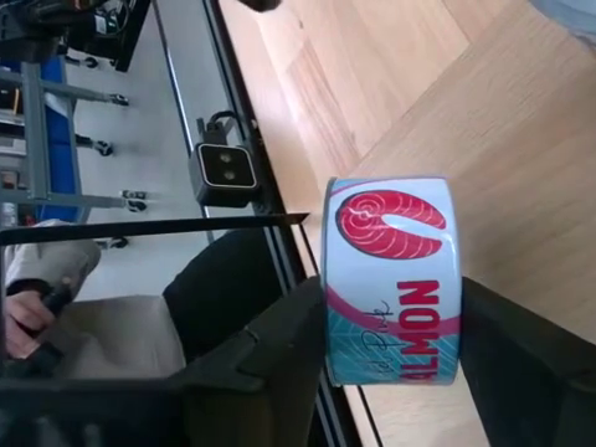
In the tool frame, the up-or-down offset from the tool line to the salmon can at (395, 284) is 9 mm up.
